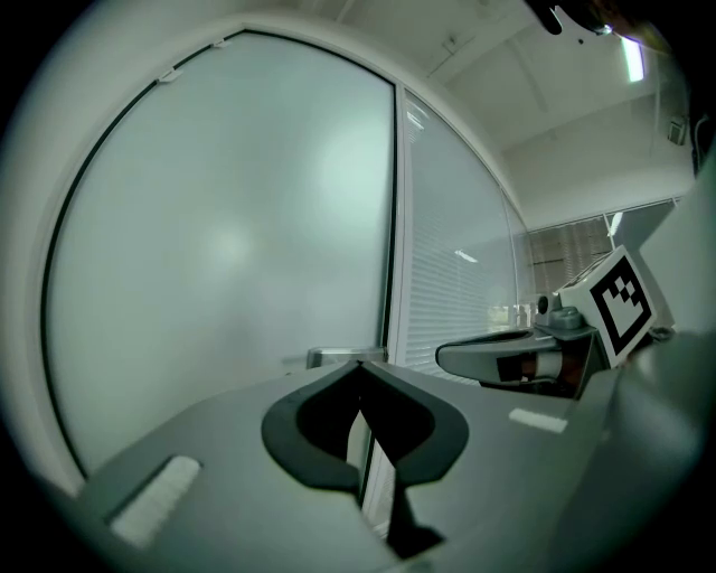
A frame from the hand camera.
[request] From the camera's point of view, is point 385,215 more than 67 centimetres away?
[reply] No
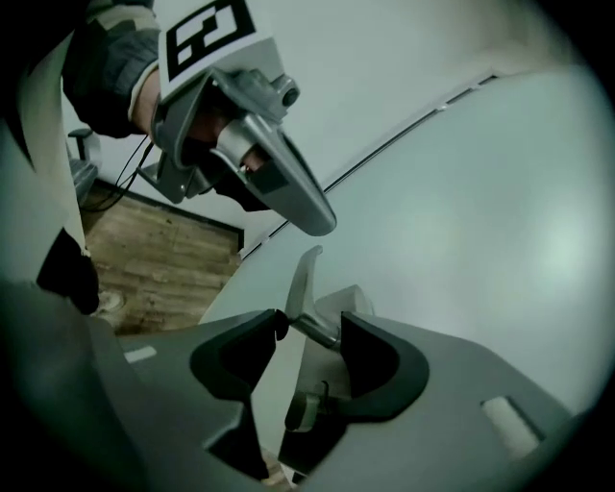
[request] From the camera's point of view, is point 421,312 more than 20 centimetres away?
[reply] Yes
